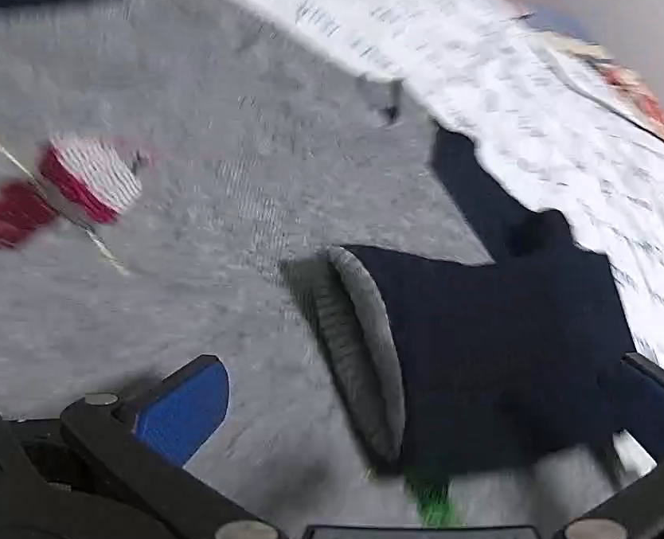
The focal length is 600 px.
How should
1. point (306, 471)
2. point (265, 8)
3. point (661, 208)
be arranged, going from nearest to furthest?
1. point (306, 471)
2. point (265, 8)
3. point (661, 208)

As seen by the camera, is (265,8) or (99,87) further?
(265,8)

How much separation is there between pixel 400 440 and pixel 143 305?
96 millimetres

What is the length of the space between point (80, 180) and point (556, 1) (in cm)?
157.1

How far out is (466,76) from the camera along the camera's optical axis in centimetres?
45.0

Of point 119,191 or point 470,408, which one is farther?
point 470,408

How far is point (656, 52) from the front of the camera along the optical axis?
1.688 m

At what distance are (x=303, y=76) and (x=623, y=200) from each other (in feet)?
1.277

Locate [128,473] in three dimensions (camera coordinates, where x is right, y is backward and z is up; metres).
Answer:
(-0.029, -0.077, -0.029)

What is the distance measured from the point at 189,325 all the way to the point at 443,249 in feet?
0.494

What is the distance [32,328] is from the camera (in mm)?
145

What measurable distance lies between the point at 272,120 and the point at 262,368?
121 millimetres

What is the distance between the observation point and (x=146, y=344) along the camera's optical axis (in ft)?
0.547

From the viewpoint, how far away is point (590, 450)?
0.264 metres

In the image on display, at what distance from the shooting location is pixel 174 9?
0.251 metres

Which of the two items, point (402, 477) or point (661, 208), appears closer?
point (402, 477)

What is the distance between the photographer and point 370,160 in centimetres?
29.0

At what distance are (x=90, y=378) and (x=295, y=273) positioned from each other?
92mm

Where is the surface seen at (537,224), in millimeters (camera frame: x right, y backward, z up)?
(124, -343, 26)

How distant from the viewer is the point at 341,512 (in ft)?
0.569

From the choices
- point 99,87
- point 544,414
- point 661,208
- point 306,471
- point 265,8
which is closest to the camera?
point 306,471

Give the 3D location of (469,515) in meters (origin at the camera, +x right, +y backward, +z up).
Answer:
(0.048, -0.202, -0.092)

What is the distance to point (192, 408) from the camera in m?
0.122
